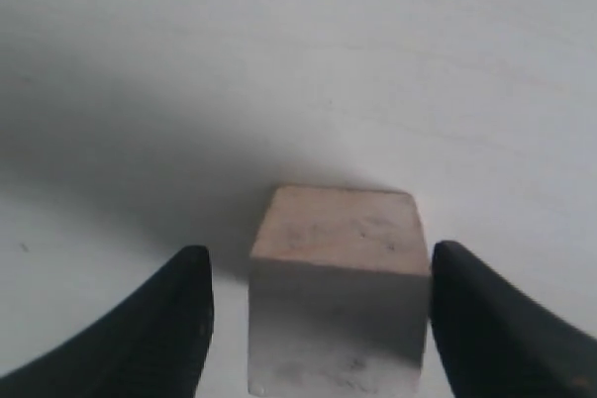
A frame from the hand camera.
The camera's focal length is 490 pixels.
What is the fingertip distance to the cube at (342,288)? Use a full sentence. The distance from the fingertips to the cube at (342,288) is 1.6 cm.
